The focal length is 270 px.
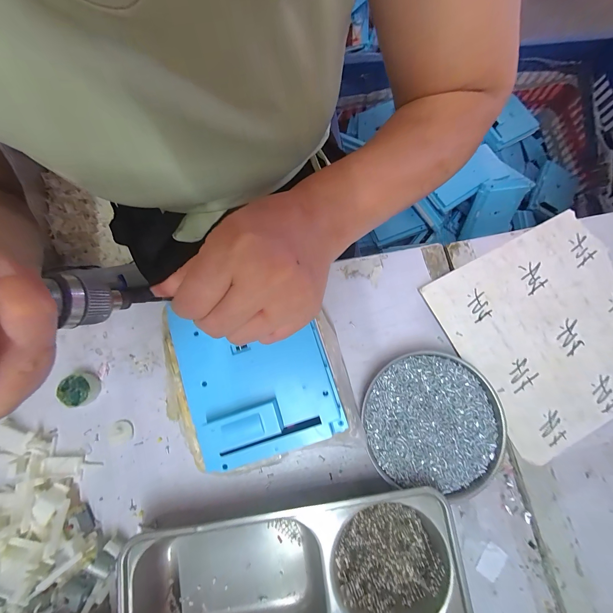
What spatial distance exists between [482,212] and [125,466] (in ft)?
2.54

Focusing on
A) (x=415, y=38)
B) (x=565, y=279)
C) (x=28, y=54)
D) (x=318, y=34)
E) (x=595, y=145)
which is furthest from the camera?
(x=595, y=145)

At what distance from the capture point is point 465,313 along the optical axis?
0.993 feet

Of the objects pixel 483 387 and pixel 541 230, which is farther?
pixel 541 230

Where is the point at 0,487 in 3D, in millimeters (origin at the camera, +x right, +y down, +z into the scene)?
(-302, 179, 269)

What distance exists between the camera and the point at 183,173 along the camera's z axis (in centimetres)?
22.3

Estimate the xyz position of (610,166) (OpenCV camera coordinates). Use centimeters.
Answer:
(84.4, -38.8, 75.7)

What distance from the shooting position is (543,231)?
1.081 feet

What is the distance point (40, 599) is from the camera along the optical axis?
9.26 inches

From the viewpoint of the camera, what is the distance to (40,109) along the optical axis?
16.4 cm

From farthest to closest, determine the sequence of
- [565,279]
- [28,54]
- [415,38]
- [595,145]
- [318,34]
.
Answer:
[595,145]
[565,279]
[415,38]
[318,34]
[28,54]

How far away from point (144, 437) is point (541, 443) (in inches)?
16.07

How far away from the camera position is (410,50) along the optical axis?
0.22m

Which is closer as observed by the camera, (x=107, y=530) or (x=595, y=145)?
(x=107, y=530)

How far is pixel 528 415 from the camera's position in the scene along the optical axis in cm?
28.1

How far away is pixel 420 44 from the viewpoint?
0.22m

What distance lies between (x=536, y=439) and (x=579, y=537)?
90 mm

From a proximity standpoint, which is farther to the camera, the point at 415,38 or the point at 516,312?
the point at 516,312

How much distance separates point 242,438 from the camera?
21.5cm

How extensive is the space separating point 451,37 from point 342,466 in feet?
1.26

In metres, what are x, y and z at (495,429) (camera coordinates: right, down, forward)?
(0.185, 0.121, 0.267)

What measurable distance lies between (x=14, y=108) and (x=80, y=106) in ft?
0.12

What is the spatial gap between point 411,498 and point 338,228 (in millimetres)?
243
